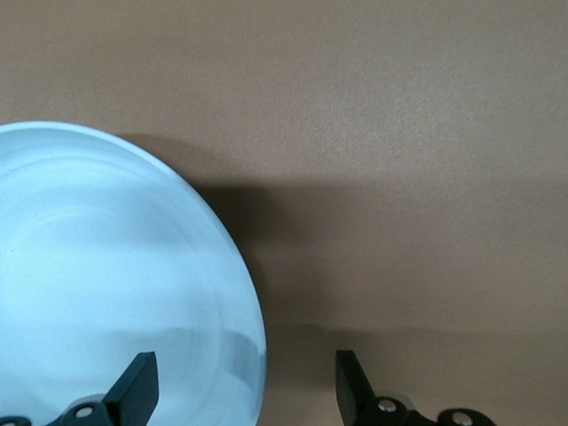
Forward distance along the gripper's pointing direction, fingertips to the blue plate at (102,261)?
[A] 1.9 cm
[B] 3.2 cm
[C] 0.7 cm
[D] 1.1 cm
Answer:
[B]
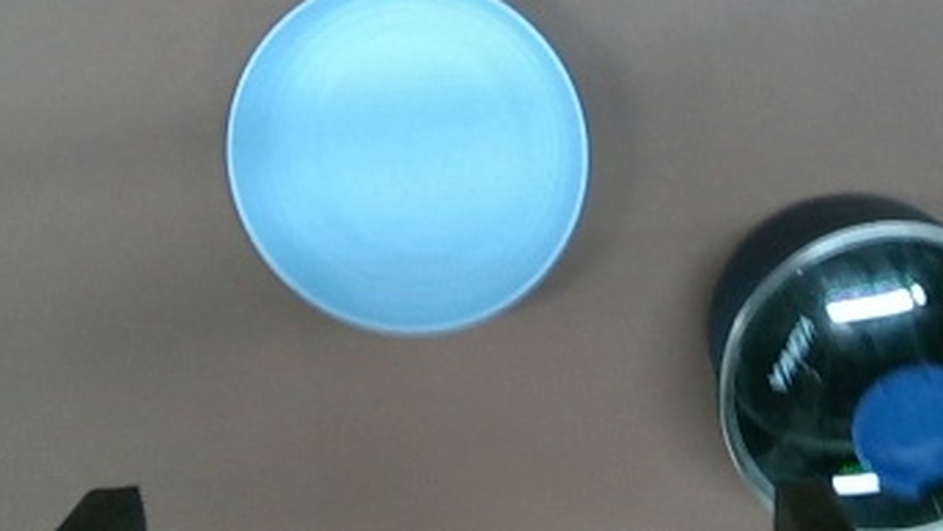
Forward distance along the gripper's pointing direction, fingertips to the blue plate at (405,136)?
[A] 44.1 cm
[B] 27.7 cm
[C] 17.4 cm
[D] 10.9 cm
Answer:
[A]
